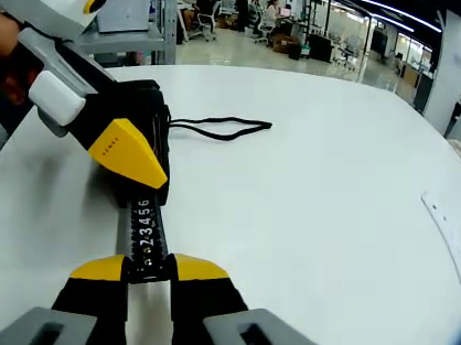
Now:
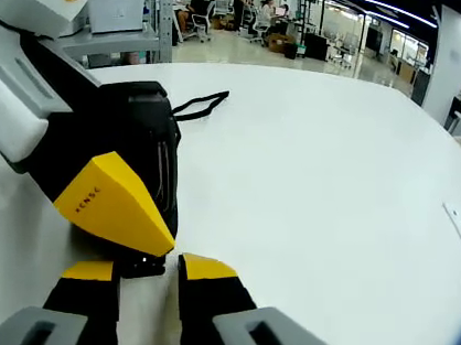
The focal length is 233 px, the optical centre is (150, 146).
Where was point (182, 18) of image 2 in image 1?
[188, 17]
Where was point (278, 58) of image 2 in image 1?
[282, 59]
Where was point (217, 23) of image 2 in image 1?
[223, 22]
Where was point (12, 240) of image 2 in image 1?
[40, 204]
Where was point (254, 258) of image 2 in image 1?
[230, 219]
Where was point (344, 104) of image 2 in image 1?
[331, 103]
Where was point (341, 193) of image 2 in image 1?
[313, 177]
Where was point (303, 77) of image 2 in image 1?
[295, 79]
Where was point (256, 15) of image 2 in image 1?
[261, 16]
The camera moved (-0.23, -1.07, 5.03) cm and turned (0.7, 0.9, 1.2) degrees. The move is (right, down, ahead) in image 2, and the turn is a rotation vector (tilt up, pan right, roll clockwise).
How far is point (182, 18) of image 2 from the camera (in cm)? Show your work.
Match in image 1: (188, 17)
Lens distortion: too large to triangulate
Depth ≈ 370.6 cm
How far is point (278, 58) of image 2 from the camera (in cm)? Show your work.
Match in image 1: (282, 59)
Lens distortion: too large to triangulate
Depth ≈ 340.4 cm
